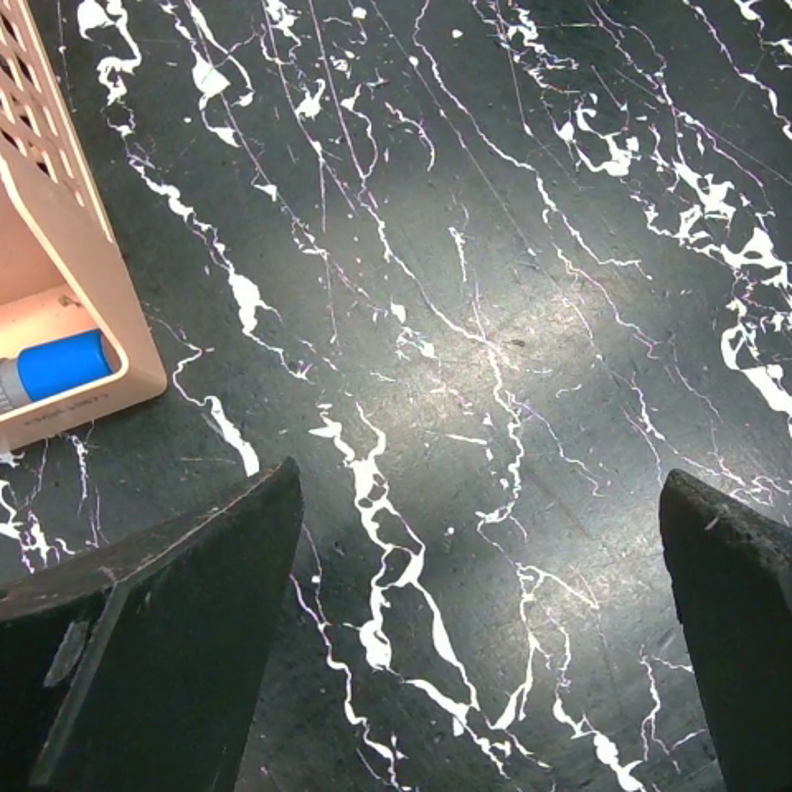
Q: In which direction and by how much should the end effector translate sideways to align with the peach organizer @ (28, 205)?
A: The off-center distance of the peach organizer @ (28, 205) from the gripper centerline is 14.5cm left.
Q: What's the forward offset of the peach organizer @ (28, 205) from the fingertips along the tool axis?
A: The forward offset of the peach organizer @ (28, 205) from the gripper's fingertips along the gripper's pointing direction is 9.7cm.
